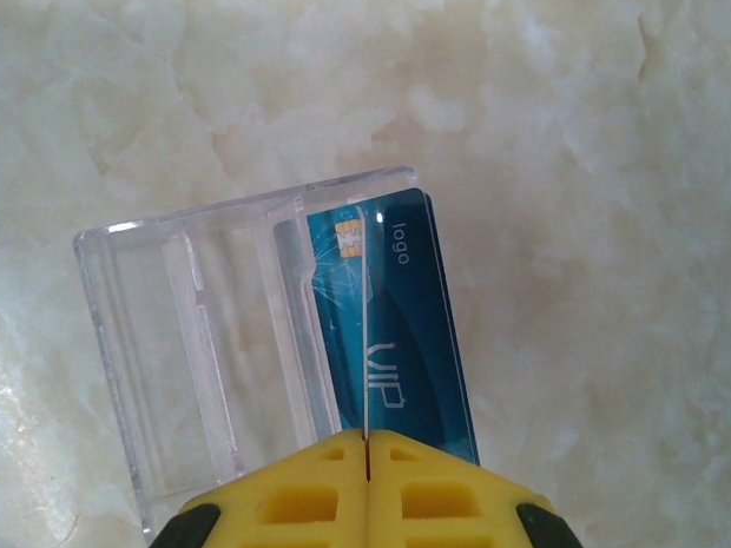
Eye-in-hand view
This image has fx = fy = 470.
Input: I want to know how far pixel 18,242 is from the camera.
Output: about 17.2 cm
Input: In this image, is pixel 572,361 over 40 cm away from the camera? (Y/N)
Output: N
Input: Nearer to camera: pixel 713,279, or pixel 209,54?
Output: pixel 209,54
